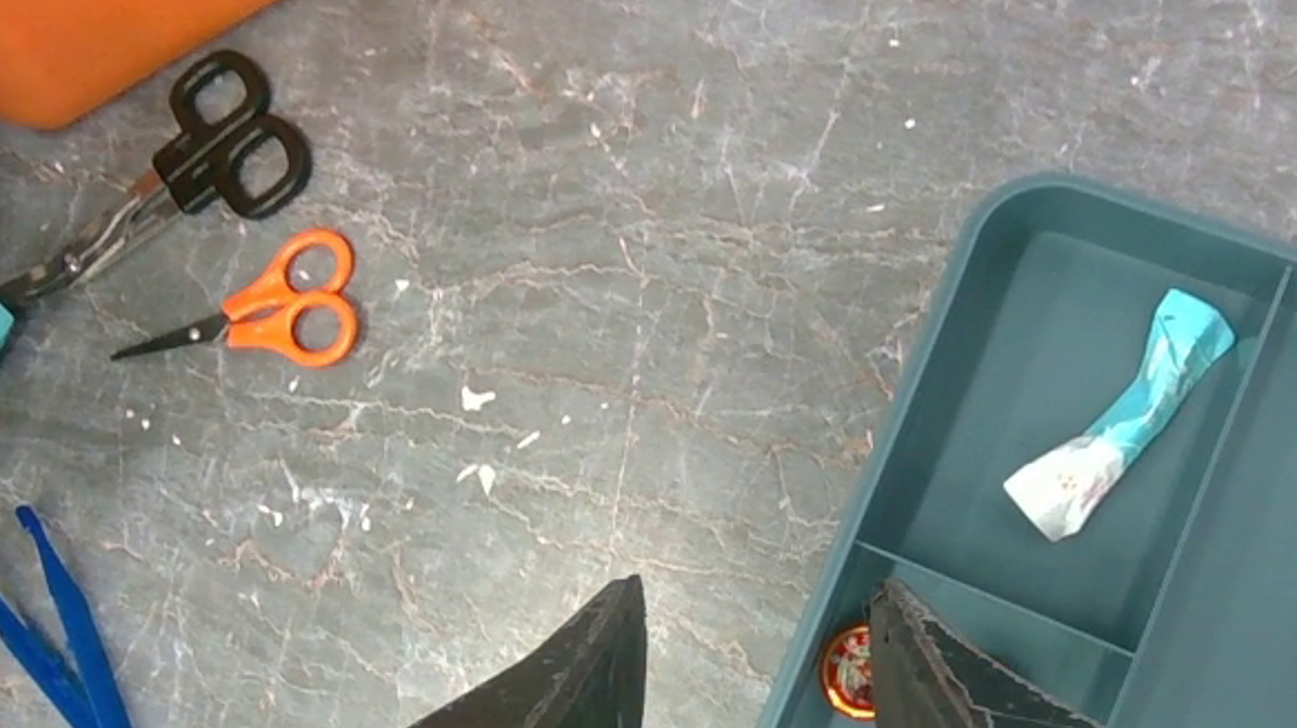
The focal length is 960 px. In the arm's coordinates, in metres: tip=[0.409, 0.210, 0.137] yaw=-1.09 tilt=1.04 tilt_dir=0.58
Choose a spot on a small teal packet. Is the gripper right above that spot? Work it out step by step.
Small teal packet: pixel (1062, 484)
Spot straight below the gripper: (821, 610)
Error right in the image ~ 0.062 m
Error up in the image ~ 0.032 m
Image right, in the arm's axes = (cos(yaw), sin(yaw)) = (cos(-1.09), sin(-1.09)) = (0.462, -0.887)
Image up, in the arm's axes = (-sin(yaw), cos(yaw)) = (0.887, 0.462)
Move = error right * image right + error up * image up = 0.062 * (0.462, -0.887) + 0.032 * (0.887, 0.462) = (0.057, -0.040) m
Target = tip + move = (0.409, 0.210) + (0.057, -0.040) = (0.466, 0.170) m
Distance to move = sqrt(0.057**2 + (-0.040)**2) = 0.070 m
Lined up (within 0.02 m)? 0.070 >= 0.02, so no
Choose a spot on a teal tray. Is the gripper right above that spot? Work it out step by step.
Teal tray: pixel (1284, 613)
Spot straight below the gripper: (821, 610)
Error right in the image ~ 0.119 m
Error up in the image ~ -0.001 m
Image right, in the arm's axes = (cos(yaw), sin(yaw)) = (cos(-1.09), sin(-1.09)) = (0.462, -0.887)
Image up, in the arm's axes = (-sin(yaw), cos(yaw)) = (0.887, 0.462)
Move = error right * image right + error up * image up = 0.119 * (0.462, -0.887) + (-0.001) * (0.887, 0.462) = (0.054, -0.106) m
Target = tip + move = (0.409, 0.210) + (0.054, -0.106) = (0.463, 0.104) m
Distance to move = sqrt(0.054**2 + (-0.106)**2) = 0.119 m
Lined up (within 0.02 m)? 0.119 >= 0.02, so no
